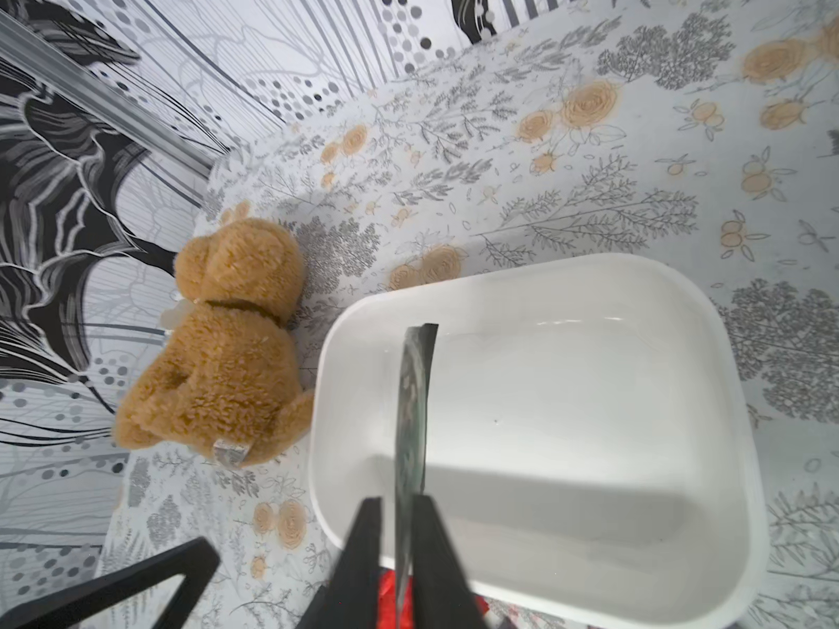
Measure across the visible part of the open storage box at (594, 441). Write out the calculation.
True size ≈ 24.5 cm
Edges: (310, 441), (754, 441)
Apparent size = 754 - 310 = 444 px
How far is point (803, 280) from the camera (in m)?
0.19
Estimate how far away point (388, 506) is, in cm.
27.9
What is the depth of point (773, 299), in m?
0.20
